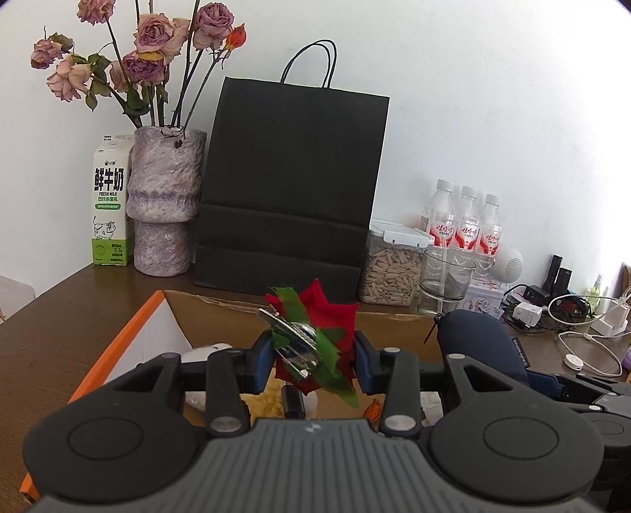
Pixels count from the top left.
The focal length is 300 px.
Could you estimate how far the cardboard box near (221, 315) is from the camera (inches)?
Close to 10.5 in.
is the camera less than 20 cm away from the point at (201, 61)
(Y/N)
N
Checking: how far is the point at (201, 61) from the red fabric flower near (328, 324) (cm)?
About 55.2 cm.
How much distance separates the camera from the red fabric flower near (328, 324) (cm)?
Approximately 14.3 cm.
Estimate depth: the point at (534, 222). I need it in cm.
About 57.9 cm.
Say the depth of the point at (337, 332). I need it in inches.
Somewhere near 5.5 in.
